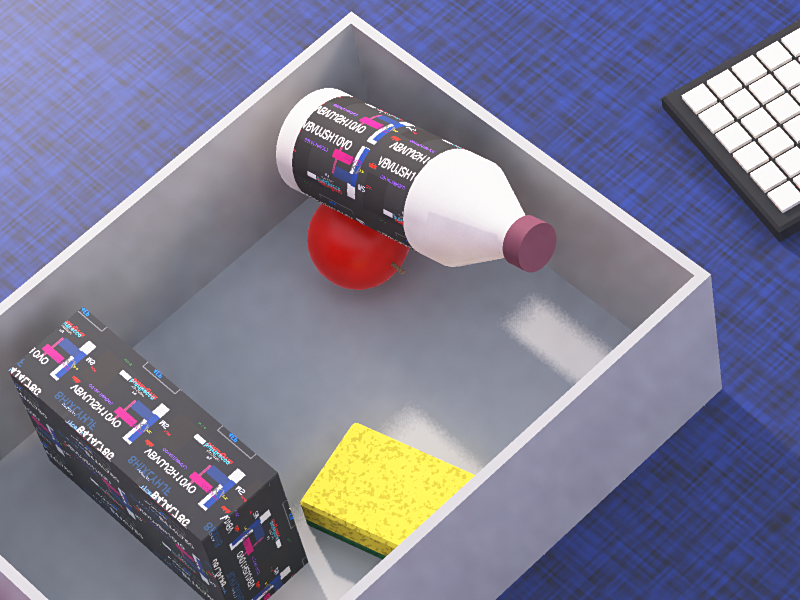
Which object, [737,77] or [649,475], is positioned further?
[737,77]

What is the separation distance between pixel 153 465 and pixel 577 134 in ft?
1.283

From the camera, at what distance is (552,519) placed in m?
1.799

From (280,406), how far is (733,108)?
0.343 meters

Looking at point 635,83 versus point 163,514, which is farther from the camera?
point 635,83

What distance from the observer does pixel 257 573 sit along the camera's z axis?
179.5cm

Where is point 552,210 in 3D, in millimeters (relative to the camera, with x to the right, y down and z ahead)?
(91, -53, 1862)

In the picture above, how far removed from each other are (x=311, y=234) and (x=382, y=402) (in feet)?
0.369

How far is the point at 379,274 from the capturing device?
1905 mm

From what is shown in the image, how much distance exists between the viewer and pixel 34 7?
2.110 meters

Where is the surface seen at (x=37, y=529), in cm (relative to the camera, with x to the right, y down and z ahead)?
(-21.7, 13.8, 187.1)

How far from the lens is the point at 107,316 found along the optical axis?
1.898 m

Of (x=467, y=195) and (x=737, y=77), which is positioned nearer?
(x=467, y=195)

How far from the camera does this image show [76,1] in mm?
2108

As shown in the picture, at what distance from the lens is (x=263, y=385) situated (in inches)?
75.08

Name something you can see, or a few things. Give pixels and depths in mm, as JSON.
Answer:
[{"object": "sponge", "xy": [378, 491], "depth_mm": 1823}]

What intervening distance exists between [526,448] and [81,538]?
30.1 cm

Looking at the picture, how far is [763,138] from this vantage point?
194.3cm
